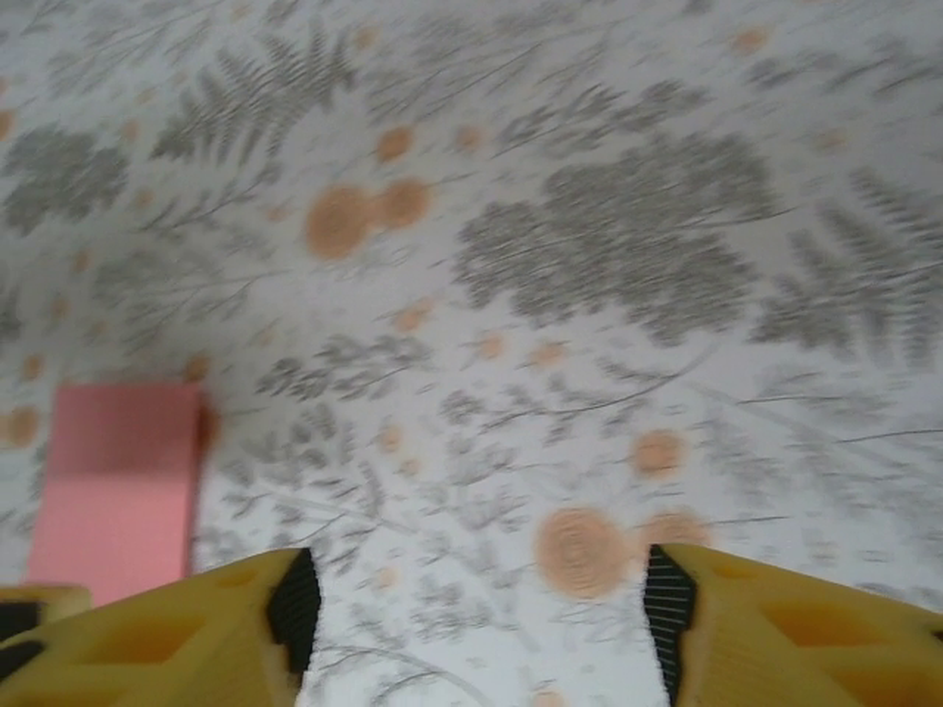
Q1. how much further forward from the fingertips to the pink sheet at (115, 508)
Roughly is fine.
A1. about 19 centimeters

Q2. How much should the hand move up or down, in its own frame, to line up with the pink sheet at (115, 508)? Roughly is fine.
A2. down 14 centimeters

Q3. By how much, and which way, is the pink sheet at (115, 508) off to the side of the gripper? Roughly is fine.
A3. left 20 centimeters

